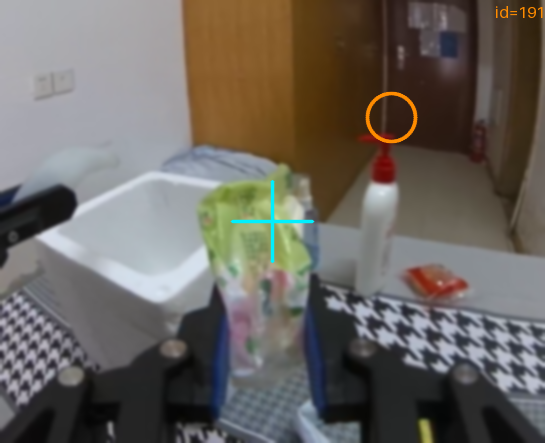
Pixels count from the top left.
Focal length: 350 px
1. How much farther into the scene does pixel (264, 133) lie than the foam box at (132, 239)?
1208mm
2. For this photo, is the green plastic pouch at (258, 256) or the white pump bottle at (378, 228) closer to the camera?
The green plastic pouch
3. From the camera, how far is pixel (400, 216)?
2220mm
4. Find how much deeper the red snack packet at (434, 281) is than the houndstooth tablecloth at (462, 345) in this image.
75mm
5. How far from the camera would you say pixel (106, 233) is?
326mm
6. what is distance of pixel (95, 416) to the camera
66mm
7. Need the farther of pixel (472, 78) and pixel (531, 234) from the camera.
Pixel (472, 78)
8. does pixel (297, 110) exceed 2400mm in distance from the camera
No
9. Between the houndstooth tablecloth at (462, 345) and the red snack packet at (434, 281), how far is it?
99mm
